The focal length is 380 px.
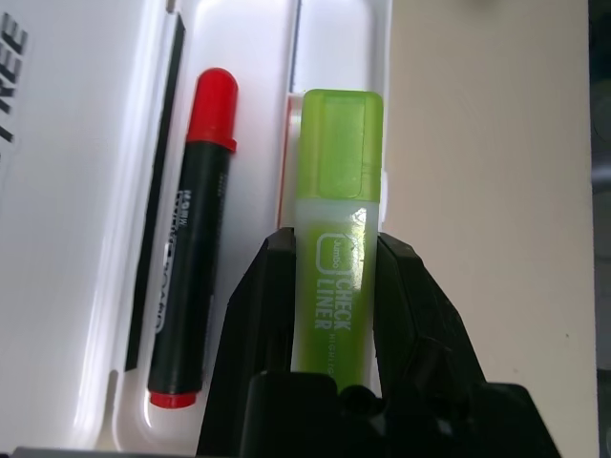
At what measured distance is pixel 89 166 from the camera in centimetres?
12.0

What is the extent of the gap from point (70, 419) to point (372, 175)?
0.117 m

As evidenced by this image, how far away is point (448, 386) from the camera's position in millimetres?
70

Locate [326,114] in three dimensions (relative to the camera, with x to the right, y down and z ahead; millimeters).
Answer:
(6, -35, 113)

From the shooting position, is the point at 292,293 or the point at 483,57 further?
the point at 483,57

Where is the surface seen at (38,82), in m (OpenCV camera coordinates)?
(-0.074, -0.042, 0.105)

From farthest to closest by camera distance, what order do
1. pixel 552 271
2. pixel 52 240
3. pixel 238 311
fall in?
pixel 552 271 > pixel 52 240 > pixel 238 311

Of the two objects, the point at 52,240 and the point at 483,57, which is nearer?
the point at 52,240

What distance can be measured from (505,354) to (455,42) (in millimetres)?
125

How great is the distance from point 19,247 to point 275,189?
8.2 centimetres

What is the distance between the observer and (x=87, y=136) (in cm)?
11.9

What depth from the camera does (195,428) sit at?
0.432ft

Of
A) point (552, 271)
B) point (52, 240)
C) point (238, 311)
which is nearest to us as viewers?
point (238, 311)

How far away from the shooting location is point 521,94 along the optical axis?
0.492 feet

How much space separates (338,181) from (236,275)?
55 mm

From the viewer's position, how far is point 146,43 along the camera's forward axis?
0.142 meters

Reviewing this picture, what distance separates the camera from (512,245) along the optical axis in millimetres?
139

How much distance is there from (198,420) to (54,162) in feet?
0.317

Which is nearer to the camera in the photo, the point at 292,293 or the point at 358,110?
the point at 292,293

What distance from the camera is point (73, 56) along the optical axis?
0.376 ft

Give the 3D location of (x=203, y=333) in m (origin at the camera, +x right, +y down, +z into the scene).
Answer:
(-0.035, 0.035, 0.130)

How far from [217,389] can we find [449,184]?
0.115m

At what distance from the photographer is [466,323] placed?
5.31 inches
